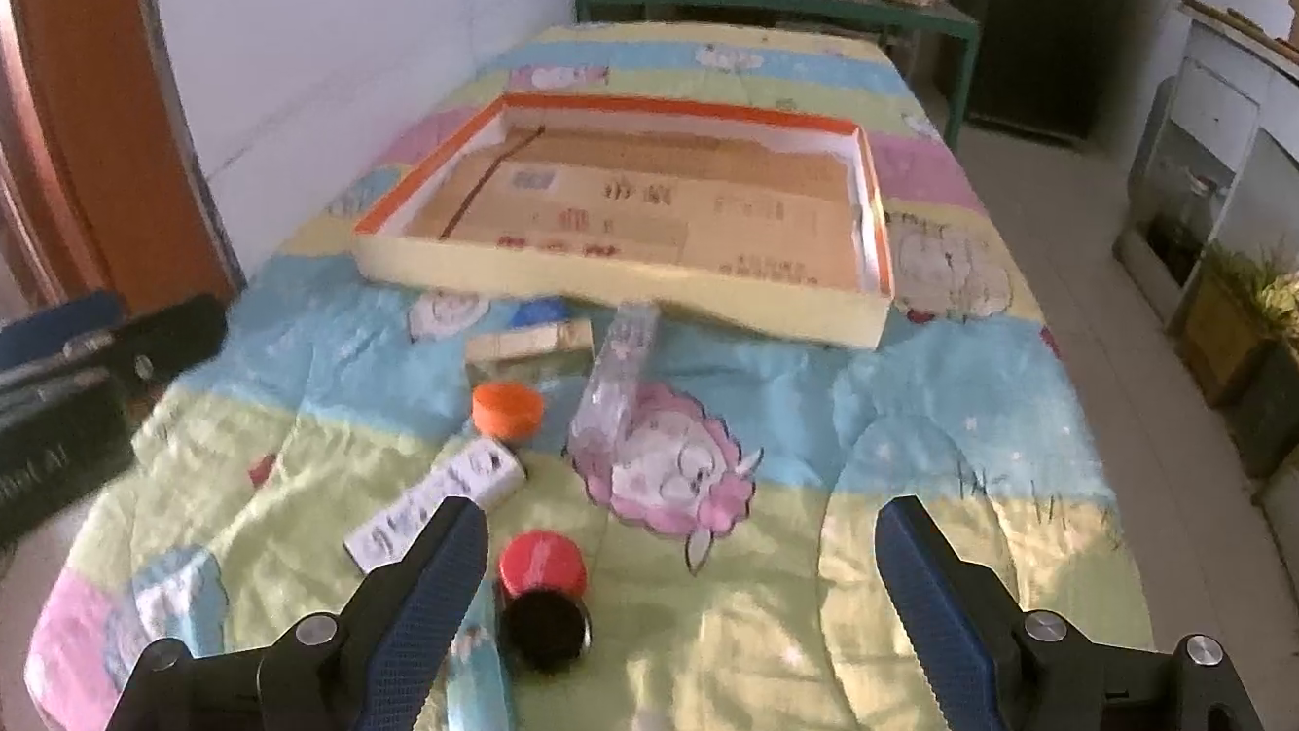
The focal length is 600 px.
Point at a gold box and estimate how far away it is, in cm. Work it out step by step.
Position in the image: (529, 347)
Edge pixels: (465, 365), (593, 343)
Apparent size = √((593 - 465)² + (365 - 343)²) = 130 px
Real size ≈ 6.0 cm
Distance from the camera = focal length · real size / apparent size = 600 · 6.0 / 130 = 27.7 cm
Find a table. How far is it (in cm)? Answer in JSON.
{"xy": [941, 379], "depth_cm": 28.0}
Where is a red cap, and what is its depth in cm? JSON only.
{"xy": [542, 561], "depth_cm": 19.4}
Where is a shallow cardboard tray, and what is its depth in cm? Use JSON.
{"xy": [618, 291], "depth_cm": 29.6}
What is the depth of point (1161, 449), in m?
0.869
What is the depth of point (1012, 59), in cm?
176.8
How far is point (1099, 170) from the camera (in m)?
1.794
